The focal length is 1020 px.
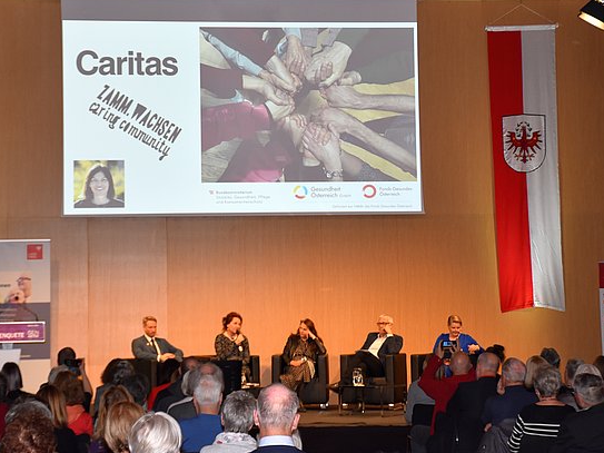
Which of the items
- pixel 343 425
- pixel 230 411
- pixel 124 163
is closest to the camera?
pixel 230 411

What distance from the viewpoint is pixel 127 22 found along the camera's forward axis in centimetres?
1165

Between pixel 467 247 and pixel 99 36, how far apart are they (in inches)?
197

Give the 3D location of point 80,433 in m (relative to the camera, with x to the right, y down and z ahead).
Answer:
(-1.18, 1.10, 5.40)

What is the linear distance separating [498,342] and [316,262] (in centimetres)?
239

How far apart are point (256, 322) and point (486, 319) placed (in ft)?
9.07

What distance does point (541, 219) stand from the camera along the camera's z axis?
12.2 meters

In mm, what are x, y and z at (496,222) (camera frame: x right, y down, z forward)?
(2321, -53, 12254)

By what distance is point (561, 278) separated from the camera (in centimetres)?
1206

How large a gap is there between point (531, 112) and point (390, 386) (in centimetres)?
385

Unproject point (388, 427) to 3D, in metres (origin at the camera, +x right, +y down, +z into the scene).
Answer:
(0.80, 1.86, 9.44)

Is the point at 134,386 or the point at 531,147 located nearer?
the point at 134,386

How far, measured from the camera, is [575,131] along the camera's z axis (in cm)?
1252

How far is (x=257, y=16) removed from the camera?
11.9 meters

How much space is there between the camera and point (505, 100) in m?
12.3

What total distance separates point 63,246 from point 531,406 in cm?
757

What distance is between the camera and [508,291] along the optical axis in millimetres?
12110

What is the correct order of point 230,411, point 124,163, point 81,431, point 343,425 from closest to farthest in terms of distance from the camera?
1. point 230,411
2. point 81,431
3. point 343,425
4. point 124,163

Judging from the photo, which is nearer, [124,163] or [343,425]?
[343,425]

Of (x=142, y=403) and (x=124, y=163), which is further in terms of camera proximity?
(x=124, y=163)

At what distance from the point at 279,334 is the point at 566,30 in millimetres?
5105

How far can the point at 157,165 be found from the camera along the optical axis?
455 inches

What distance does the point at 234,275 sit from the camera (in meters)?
12.0
